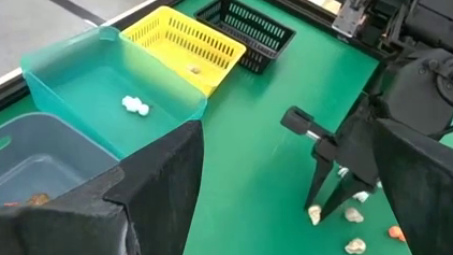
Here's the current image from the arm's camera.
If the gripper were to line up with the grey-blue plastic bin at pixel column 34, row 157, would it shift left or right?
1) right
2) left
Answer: 2
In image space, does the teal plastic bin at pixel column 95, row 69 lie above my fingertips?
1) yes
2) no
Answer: 1
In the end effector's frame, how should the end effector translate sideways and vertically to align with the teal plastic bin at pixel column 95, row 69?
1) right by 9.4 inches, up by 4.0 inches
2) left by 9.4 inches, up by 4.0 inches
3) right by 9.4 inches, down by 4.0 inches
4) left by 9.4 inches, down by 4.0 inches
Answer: 4
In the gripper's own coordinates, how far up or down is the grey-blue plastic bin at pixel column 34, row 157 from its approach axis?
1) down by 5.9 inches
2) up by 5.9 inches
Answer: 1
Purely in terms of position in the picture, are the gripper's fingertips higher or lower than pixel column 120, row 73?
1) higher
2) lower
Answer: 2
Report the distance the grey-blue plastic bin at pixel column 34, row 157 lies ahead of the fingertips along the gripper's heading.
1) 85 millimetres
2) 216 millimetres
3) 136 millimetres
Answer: 2
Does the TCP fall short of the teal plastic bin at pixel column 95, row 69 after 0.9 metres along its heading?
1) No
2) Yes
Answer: 1
